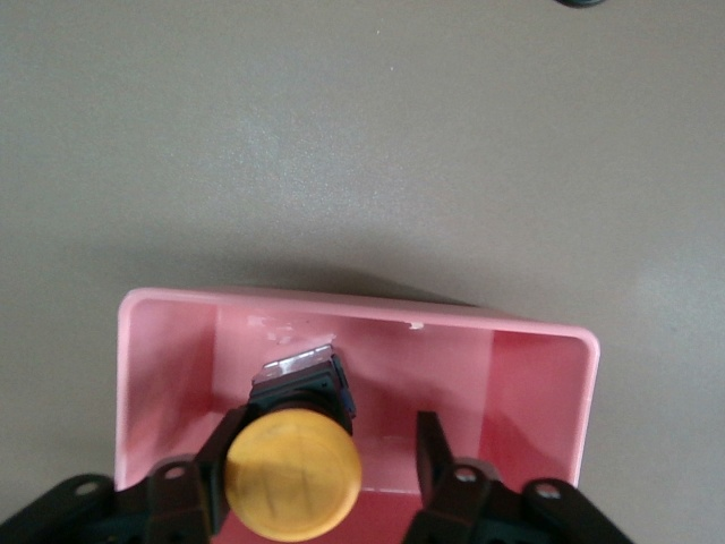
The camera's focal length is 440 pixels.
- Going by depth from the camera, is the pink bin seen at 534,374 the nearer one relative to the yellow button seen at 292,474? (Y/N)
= N
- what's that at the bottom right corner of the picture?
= a black gripper finger
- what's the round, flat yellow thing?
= it's a round yellow cap or button top on a dark body.
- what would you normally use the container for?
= holding or storing things
